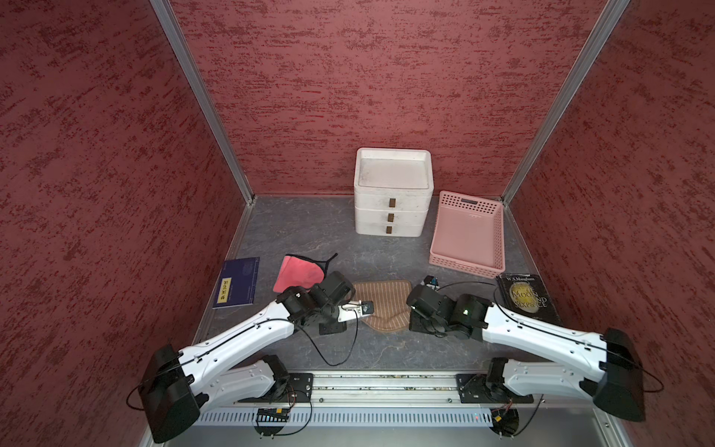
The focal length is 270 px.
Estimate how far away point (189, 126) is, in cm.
85.7
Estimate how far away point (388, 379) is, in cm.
78.7
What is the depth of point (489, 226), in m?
1.14
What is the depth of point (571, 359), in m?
0.44
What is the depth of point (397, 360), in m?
0.81
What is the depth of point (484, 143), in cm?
105.1
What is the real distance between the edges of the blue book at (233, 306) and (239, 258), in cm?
17.7
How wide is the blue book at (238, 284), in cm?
13.4
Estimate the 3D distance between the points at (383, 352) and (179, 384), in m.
0.56
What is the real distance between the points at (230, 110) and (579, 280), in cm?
129.5
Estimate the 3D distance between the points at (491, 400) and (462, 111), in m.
0.90
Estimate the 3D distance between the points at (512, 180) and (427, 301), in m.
0.86
